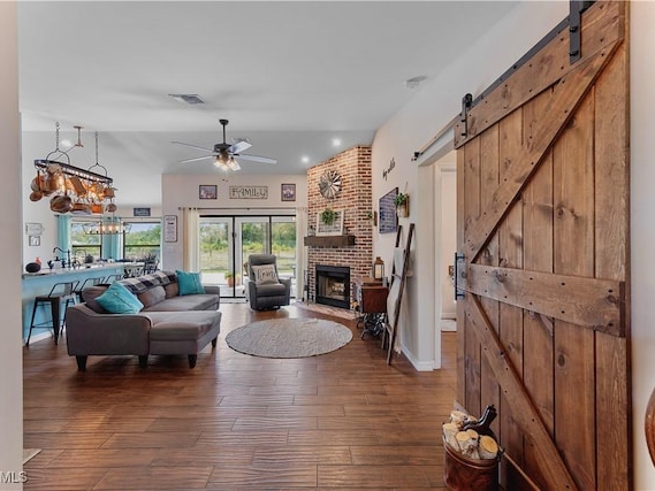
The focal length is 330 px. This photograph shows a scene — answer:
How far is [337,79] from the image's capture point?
2.98m

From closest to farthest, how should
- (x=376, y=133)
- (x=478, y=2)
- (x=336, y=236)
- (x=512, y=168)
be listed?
(x=512, y=168)
(x=478, y=2)
(x=376, y=133)
(x=336, y=236)

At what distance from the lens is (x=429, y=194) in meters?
3.27

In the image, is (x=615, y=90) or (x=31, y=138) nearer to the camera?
(x=615, y=90)

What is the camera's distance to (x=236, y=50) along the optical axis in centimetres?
244

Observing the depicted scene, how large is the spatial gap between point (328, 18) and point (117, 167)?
6937 mm

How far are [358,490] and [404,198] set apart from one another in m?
2.68

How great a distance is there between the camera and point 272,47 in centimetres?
241

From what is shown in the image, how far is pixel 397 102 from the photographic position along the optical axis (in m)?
3.62

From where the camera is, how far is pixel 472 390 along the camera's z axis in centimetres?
206

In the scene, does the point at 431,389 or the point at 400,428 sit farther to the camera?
the point at 431,389

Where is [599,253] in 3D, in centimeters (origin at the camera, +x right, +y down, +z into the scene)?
(97, 3, 122)

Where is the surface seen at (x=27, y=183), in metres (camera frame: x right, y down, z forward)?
(-6.77, -1.40, 7.20)

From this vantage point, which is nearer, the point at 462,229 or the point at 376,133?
the point at 462,229

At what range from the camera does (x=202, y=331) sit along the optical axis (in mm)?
3386

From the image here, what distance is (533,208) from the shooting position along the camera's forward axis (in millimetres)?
1543

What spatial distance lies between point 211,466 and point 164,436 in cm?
49

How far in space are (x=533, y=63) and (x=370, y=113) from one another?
2536 mm

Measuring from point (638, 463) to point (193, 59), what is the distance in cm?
333

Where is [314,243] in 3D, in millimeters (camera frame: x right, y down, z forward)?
(-269, -48, 6710)

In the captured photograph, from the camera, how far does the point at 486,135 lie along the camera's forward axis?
1920mm

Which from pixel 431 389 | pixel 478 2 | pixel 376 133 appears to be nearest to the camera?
pixel 478 2

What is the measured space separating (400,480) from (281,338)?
2718 millimetres
